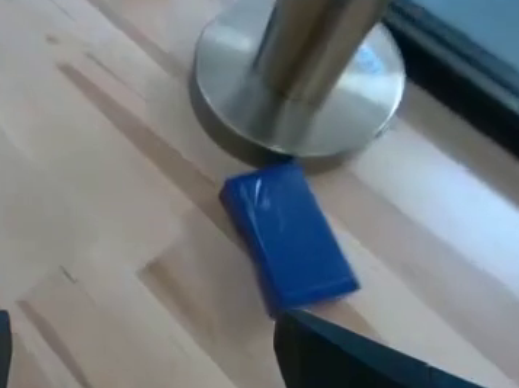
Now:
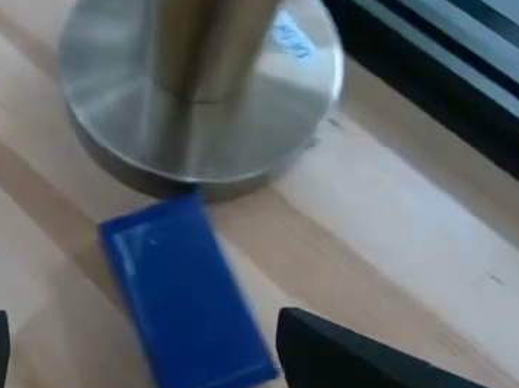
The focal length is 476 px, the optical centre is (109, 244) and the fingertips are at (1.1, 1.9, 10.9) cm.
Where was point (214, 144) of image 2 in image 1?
[304, 130]
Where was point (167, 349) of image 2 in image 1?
[280, 263]
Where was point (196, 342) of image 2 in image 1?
[301, 260]
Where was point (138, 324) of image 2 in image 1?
[254, 248]
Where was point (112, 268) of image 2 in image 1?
[229, 212]
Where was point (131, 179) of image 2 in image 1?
[240, 153]
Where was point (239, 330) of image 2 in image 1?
[331, 255]
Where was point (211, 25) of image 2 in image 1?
[321, 40]
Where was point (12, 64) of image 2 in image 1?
[149, 70]
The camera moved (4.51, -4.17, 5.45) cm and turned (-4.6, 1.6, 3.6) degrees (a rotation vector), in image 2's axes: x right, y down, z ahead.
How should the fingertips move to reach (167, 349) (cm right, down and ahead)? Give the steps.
In image 1: (280, 263)
Lens distortion: small
Without the rotation = (280, 263) rotated by (4.6, -1.6, -3.6) degrees = (265, 215)
Shift in y = 215 − 349 = -134 px
Pixels from centre = 215 − 244 = -29 px
Depth = (focal length × move down − pixels from centre × move ahead) / shift = (476 × (-4.17) − (-29) × 5.45) / (-134) = (-1984.92 − (-158.05)) / (-134) = -1826.87 / (-134) = 13.6 cm
Right of the camera = (x − centre x) × depth / focal length = (167 − 109) × 13.6 / 476 = 1.7 cm
Down from the camera = (y − centre y) × depth / focal length = (349 − 244) × 13.6 / 476 = 3.0 cm
From the fingertips = (right, down, depth) − fingertips = (1.7, 3.0, 13.6) − (1.1, 1.9, 10.9) = (0.6, 1.1, 2.7) cm
Between the fingers? no
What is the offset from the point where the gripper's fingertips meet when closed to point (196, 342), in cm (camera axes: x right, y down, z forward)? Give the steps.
In image 1: (301, 260)
Lens distortion: small
Without the rotation = (301, 260) rotated by (4.6, -1.6, -3.6) degrees = (285, 210)
Shift in y = 210 − 342 = -132 px
Pixels from centre = 210 − 244 = -34 px
Depth = (focal length × move down − pixels from centre × move ahead) / shift = (476 × (-4.17) − (-34) × 5.45) / (-132) = (-1984.92 − (-185.3)) / (-132) = -1799.62 / (-132) = 13.6 cm
Right of the camera = (x − centre x) × depth / focal length = (196 − 109) × 13.6 / 476 = 2.5 cm
Down from the camera = (y − centre y) × depth / focal length = (342 − 244) × 13.6 / 476 = 2.8 cm
From the fingertips = (right, down, depth) − fingertips = (2.5, 2.8, 13.6) − (1.1, 1.9, 10.9) = (1.4, 0.9, 2.7) cm
Between the fingers? no
